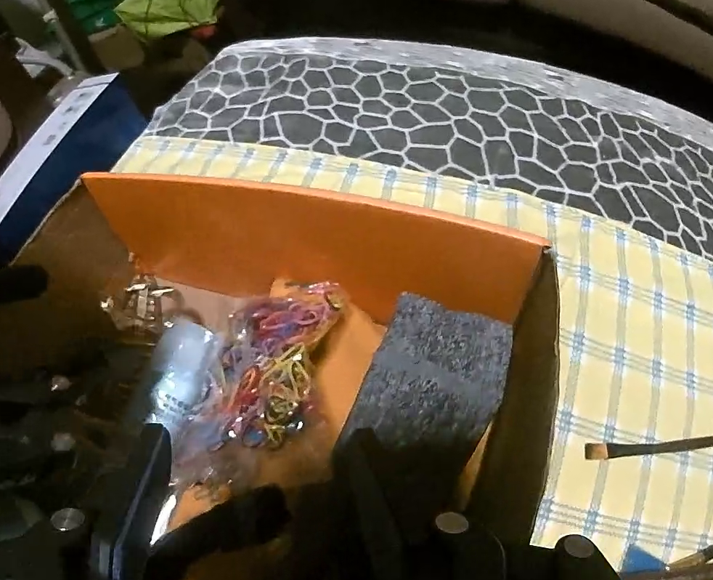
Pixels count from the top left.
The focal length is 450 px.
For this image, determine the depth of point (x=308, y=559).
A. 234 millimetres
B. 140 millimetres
B
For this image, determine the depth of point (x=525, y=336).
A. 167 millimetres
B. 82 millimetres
A
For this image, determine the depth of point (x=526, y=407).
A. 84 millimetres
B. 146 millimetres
B
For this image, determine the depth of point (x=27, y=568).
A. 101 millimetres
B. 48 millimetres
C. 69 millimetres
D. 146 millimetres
B
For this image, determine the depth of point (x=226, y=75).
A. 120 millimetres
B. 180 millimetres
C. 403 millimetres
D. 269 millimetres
C
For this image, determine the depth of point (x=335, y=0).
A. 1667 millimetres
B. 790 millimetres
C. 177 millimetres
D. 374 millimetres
B
